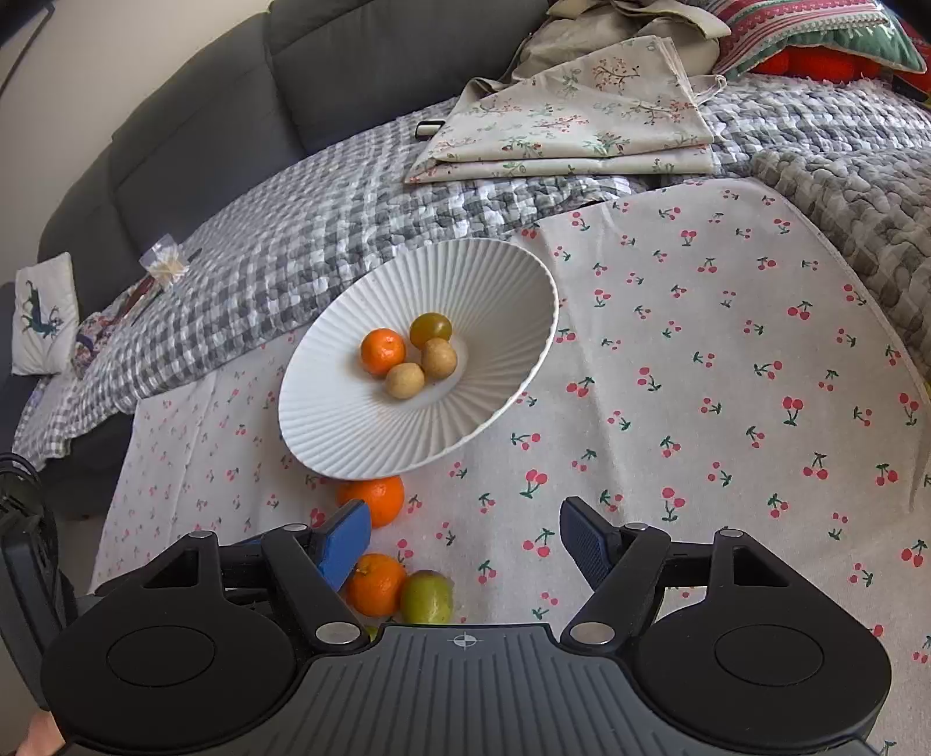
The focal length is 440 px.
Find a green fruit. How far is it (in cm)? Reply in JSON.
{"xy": [428, 591], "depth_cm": 20.5}
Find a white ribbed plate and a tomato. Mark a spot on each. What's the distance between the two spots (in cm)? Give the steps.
White ribbed plate: pixel (341, 423), depth ≈ 29.7 cm
Tomato: pixel (428, 326), depth ≈ 31.1 cm
Difference in the image plane ≈ 9.2 cm
Depth difference = 31.1 − 29.7 = 1.4 cm
Distance = √(difference in the image plane² + depth difference²) = √(9.2² + 1.4²) = 9.3 cm
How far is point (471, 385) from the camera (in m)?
0.280
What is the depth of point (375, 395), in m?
0.319
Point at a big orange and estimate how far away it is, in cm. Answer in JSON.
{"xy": [383, 494], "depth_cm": 24.7}
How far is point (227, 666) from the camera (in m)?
0.045
